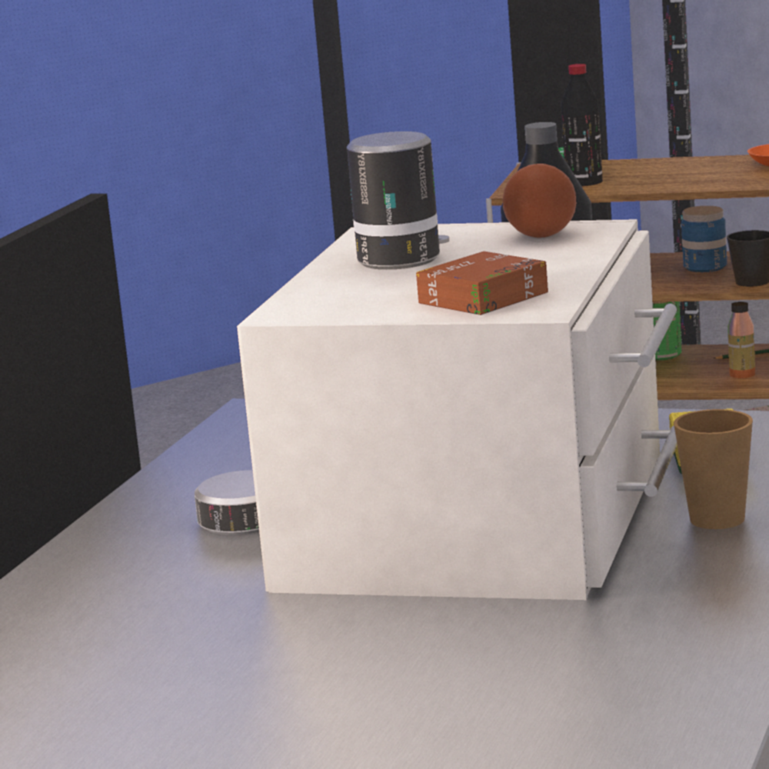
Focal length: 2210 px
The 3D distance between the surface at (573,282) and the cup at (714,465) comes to 0.21 metres.
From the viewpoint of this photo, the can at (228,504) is 2.00 metres away.
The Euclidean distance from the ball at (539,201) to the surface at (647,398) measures 0.21 metres.
